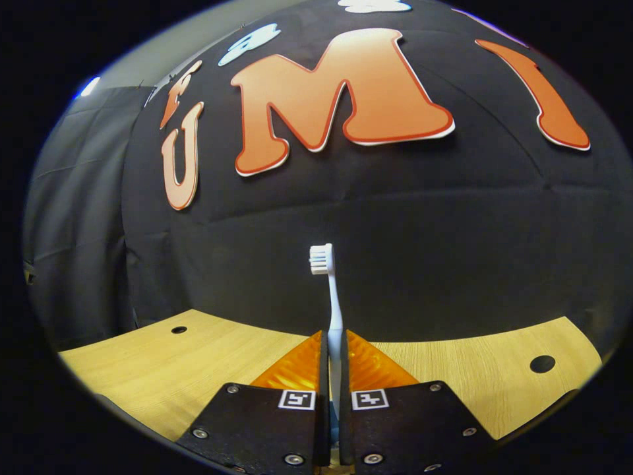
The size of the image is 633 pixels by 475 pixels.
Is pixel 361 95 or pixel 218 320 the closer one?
pixel 361 95

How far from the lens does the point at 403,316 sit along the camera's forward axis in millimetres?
301

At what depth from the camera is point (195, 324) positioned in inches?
20.32

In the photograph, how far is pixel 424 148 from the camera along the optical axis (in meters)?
0.223

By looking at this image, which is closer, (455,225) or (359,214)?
(455,225)

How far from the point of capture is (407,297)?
28.9cm

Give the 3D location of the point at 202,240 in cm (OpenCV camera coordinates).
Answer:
(-28.8, 0.6, 47.6)

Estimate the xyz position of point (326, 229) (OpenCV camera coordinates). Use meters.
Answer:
(0.015, -0.014, 0.315)

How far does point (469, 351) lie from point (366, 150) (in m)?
0.394

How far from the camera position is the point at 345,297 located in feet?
1.104

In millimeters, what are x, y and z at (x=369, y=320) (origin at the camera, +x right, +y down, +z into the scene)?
(90, 163, 330)

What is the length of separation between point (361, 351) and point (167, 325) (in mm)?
690

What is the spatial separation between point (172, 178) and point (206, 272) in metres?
0.330

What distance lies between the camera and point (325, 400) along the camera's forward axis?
0.061m

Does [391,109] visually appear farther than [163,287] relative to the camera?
No

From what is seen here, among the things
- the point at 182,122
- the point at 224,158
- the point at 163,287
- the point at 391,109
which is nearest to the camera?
the point at 391,109

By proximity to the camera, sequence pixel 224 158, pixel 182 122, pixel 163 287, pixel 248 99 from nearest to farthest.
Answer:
pixel 248 99
pixel 224 158
pixel 182 122
pixel 163 287

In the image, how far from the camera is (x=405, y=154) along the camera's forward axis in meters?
0.236

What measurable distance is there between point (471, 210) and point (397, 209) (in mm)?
101

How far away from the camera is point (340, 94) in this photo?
0.784 ft

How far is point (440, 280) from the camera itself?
25.9cm

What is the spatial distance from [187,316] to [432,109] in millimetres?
862

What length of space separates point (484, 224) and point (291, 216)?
0.945 ft
